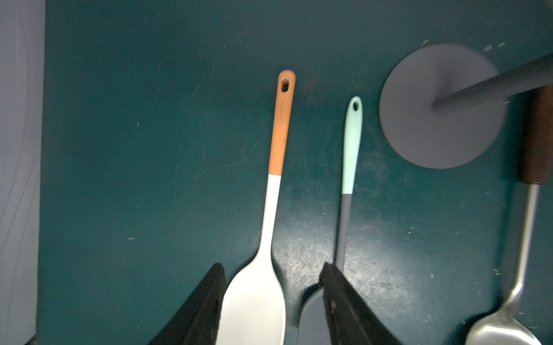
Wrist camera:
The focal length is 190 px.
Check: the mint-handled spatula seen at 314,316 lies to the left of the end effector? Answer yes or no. no
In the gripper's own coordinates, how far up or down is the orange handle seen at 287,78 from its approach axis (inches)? It's 2.8 inches up.
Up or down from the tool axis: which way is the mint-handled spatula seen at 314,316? It's down in the gripper's frame.
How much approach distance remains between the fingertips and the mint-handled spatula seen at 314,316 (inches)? Looks like 3.2 inches.
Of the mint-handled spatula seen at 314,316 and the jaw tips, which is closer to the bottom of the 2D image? The mint-handled spatula seen at 314,316 is closer to the bottom edge than the jaw tips.
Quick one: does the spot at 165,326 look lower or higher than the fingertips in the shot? In the shot, the spot at 165,326 appears lower than the fingertips.
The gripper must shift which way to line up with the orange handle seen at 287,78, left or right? My answer: right.
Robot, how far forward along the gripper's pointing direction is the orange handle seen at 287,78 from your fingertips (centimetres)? Still 19.5 centimetres.
